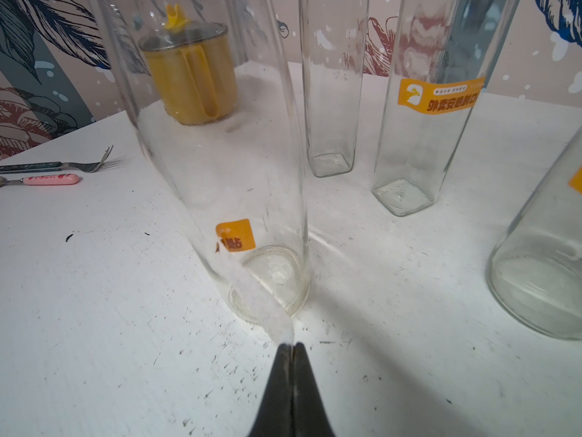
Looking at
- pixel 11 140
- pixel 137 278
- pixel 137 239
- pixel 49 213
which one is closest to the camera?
pixel 137 278

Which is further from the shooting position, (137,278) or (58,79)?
(58,79)

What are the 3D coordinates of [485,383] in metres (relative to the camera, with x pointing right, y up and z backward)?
(0.124, -0.098, -0.157)

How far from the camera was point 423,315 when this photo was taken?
0.188 meters

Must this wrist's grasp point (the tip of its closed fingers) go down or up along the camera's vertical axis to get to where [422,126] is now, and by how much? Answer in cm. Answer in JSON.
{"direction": "up", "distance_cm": 11.6}

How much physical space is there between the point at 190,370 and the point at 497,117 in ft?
1.635

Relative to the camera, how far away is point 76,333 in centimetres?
20.5

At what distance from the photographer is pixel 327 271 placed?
0.222 m

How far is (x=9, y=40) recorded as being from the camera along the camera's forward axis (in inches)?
16.86

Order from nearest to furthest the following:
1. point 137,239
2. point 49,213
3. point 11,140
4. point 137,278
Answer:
1. point 137,278
2. point 137,239
3. point 49,213
4. point 11,140

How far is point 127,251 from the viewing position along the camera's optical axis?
26.1cm

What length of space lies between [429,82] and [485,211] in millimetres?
156

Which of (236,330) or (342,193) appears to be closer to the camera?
(236,330)

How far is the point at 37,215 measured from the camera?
12.46 inches

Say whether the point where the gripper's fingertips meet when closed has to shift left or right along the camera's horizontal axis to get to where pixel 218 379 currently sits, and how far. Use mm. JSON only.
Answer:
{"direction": "left", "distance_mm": 51}

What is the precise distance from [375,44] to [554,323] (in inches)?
22.19

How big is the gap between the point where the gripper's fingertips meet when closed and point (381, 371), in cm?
10.5

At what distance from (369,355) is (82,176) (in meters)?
0.444

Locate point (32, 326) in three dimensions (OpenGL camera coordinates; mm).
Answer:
(-225, -87, -214)

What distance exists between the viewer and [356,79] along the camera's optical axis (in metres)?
0.241

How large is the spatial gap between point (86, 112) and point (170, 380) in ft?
2.017

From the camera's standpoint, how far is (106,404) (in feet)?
0.554

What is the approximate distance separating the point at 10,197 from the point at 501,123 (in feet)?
2.365

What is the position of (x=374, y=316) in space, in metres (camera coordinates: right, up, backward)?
(0.065, -0.071, -0.191)

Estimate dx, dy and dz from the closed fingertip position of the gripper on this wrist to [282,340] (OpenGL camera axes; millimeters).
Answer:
(-7, -34, -87)

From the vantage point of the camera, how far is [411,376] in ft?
0.536

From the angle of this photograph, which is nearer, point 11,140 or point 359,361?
point 359,361
